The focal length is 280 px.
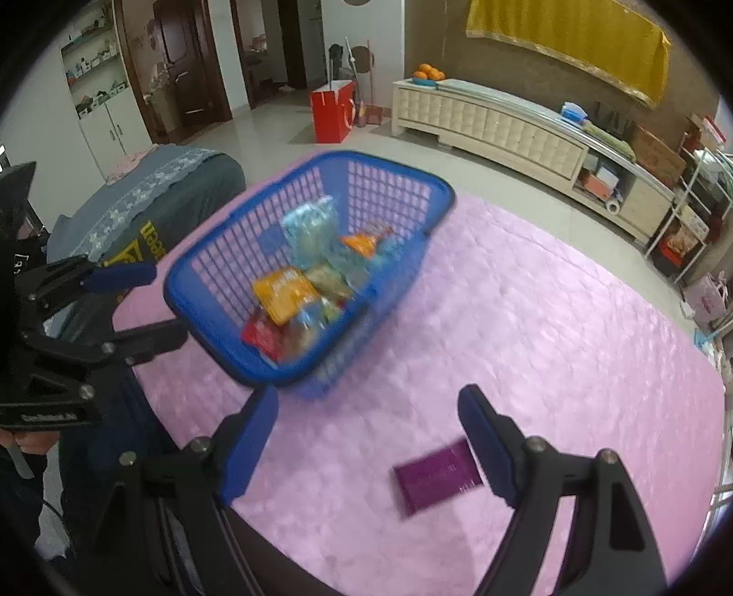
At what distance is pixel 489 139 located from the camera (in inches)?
49.54

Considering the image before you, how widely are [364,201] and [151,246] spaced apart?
1.882 feet

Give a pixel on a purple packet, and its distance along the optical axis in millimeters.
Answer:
(435, 480), 210 millimeters

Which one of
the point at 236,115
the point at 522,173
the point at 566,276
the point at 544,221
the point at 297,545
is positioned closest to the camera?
the point at 297,545

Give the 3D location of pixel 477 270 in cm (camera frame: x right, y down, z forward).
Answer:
(15.0, -3.8, 35.9)

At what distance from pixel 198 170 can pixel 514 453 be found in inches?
34.02

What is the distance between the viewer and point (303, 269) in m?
0.337

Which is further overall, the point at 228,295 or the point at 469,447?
the point at 228,295

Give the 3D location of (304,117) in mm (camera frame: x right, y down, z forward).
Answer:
(-500, -1463, 1901)

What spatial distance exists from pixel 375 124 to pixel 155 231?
1.672 metres

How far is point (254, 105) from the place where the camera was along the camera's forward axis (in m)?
2.348

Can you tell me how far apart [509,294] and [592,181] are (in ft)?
4.478

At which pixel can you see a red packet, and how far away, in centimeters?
[261,337], 29.8 centimeters

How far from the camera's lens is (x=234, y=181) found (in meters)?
0.695

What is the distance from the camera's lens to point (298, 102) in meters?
2.242

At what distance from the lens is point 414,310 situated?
1.066ft

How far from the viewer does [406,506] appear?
20.3 cm

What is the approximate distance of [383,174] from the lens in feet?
0.991

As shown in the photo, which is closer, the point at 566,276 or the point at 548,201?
the point at 566,276
